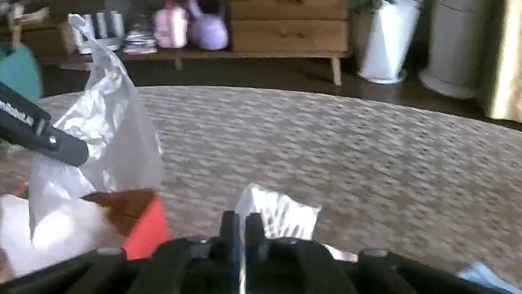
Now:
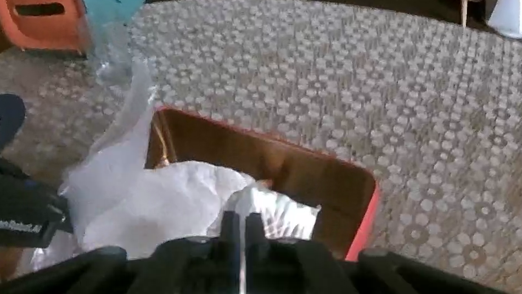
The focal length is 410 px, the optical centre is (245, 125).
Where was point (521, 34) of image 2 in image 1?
[394, 79]
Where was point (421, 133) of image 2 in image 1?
[221, 170]
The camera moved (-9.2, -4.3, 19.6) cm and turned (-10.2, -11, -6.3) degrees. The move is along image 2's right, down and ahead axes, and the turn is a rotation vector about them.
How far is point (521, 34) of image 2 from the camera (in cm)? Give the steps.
In image 1: (394, 79)
Lens distortion: too large to triangulate
Depth by eye ≈ 137.9 cm
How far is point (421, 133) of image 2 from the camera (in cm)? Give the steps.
In image 1: (221, 170)
Lens distortion: too large to triangulate
Depth by eye ≈ 35.7 cm
